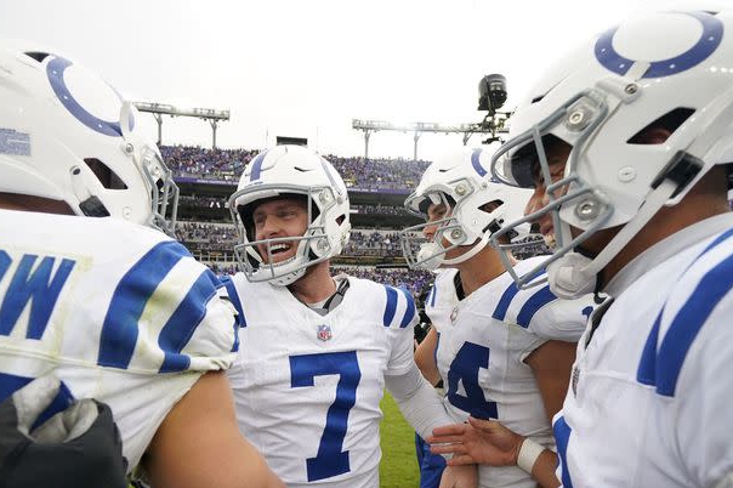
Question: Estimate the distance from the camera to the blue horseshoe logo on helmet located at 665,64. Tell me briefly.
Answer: 54.8 cm, roughly.

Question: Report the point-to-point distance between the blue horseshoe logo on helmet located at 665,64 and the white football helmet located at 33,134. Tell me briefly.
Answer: Looks like 70.4 cm.

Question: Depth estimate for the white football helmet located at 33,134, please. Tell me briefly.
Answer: It's about 58.5 cm away.

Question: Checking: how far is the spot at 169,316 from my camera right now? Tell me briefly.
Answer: Maybe 46.0 cm.

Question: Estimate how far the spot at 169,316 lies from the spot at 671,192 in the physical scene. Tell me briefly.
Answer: That's roughly 51.5 cm.

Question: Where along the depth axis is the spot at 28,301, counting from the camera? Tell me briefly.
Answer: It's roughly 40.4 cm from the lens.

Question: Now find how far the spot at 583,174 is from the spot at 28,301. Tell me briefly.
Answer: It's about 56.9 cm.

